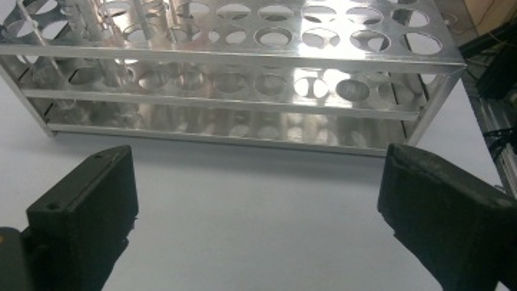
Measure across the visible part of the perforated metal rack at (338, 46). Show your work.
Physical size ≈ 24.2 cm
Edges: (0, 73), (460, 73)
Apparent size = 460 - 0 = 460 px
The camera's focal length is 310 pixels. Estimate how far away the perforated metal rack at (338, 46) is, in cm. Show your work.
Depth = focal length * physical size / apparent size = 310 * 24.2 / 460 = 16.3 cm
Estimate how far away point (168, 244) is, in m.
0.169
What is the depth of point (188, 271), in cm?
16.0
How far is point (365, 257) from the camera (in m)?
0.160
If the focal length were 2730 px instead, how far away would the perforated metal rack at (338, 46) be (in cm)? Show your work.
Depth = focal length * physical size / apparent size = 2730 * 24.2 / 460 = 143.6 cm
